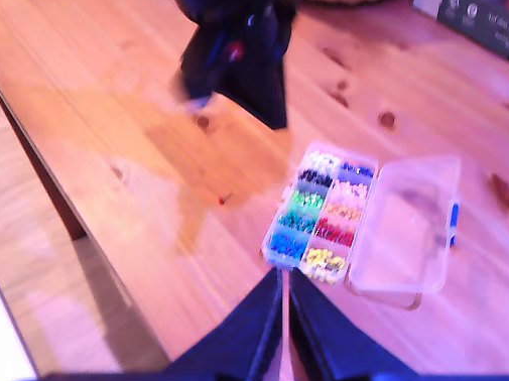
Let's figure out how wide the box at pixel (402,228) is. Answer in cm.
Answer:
13 centimeters
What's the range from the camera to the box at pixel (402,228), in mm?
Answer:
373 millimeters
